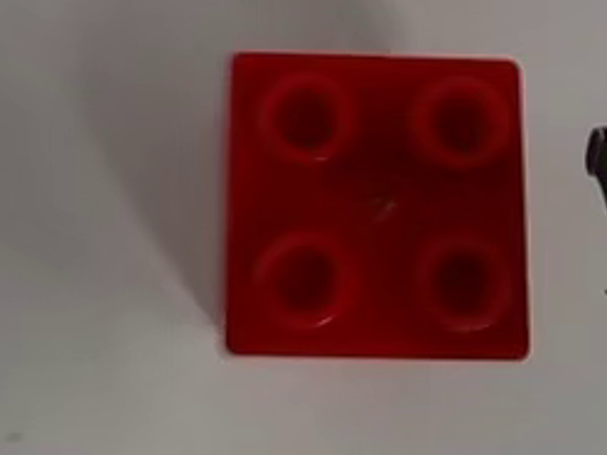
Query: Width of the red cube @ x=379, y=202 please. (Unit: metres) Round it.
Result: Just about 0.03m.
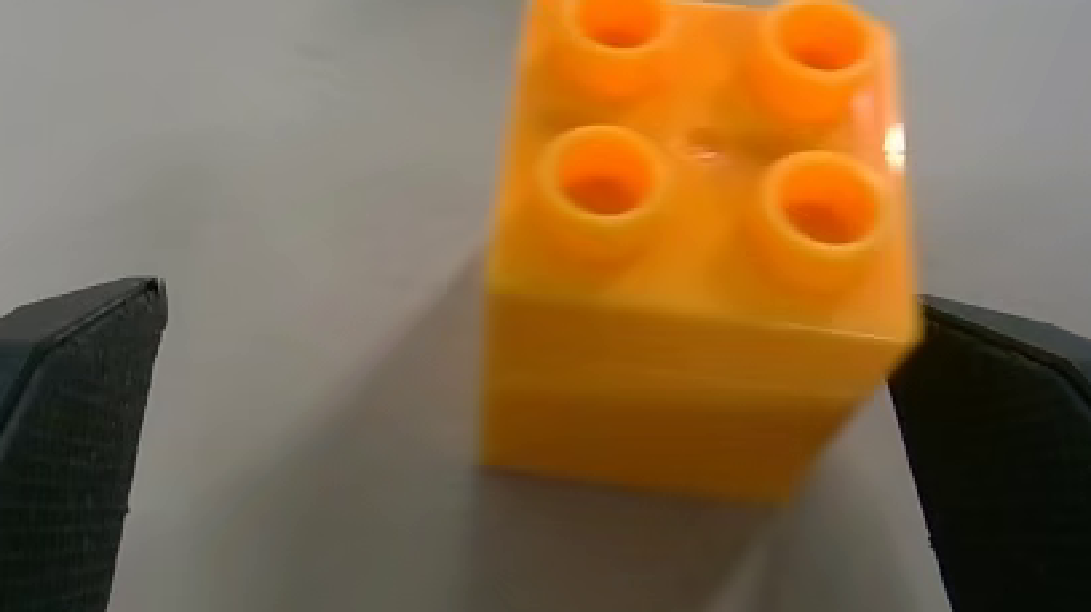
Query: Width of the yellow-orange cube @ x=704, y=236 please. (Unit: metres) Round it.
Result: Just about 0.03m.
